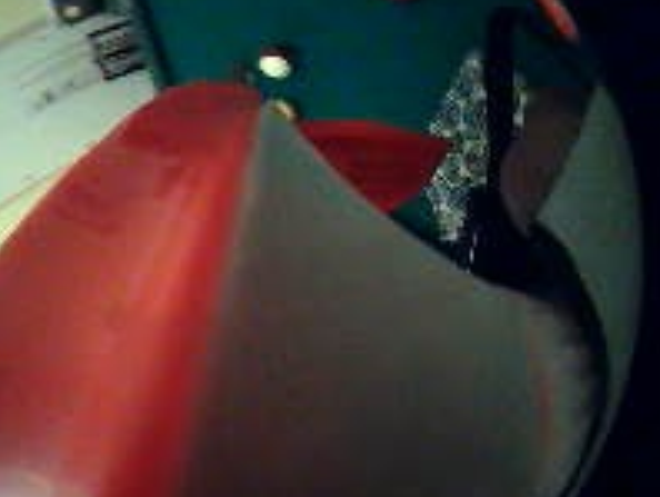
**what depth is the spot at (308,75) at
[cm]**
38.7 cm.

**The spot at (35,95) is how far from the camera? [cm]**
102.2 cm.

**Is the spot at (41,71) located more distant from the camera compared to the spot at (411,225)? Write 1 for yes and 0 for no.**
1

